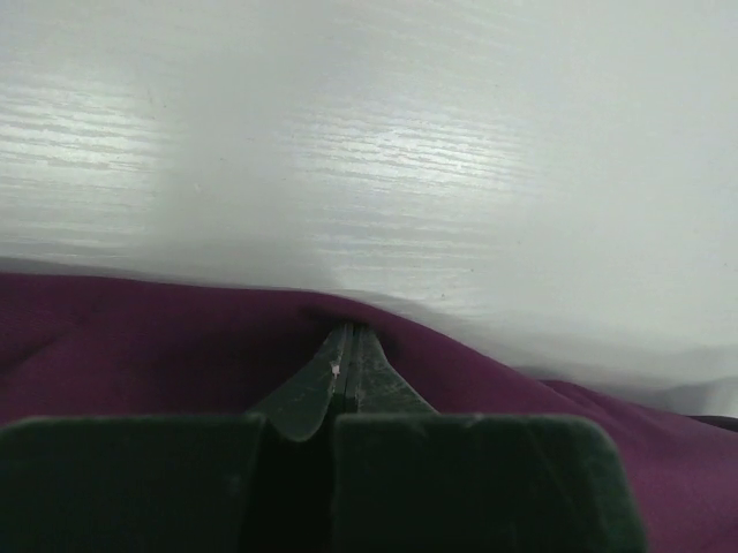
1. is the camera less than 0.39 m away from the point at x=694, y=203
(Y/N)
Y
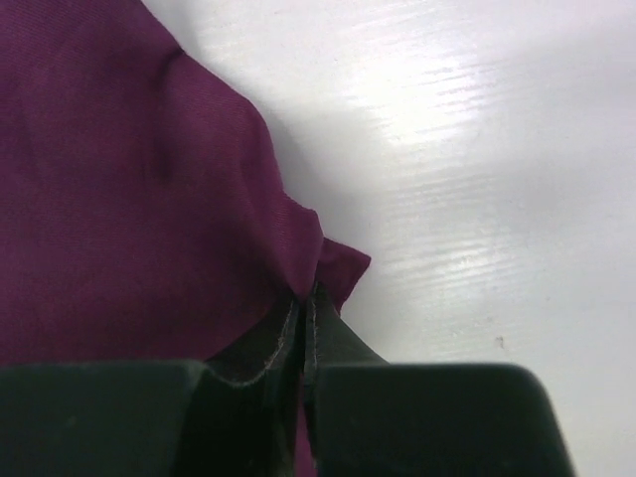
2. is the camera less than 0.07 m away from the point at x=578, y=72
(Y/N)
N
